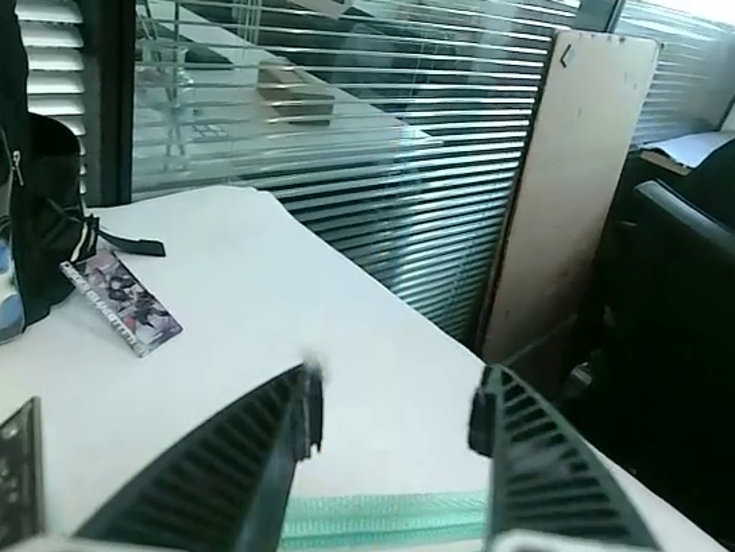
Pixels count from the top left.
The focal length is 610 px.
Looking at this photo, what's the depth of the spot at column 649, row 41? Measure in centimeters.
119.5
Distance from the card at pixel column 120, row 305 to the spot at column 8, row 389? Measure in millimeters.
101
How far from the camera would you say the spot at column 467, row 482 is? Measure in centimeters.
45.3
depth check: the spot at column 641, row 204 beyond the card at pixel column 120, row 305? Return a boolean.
true
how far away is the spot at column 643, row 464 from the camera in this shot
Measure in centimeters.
71.9
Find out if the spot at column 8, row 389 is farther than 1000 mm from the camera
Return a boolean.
false
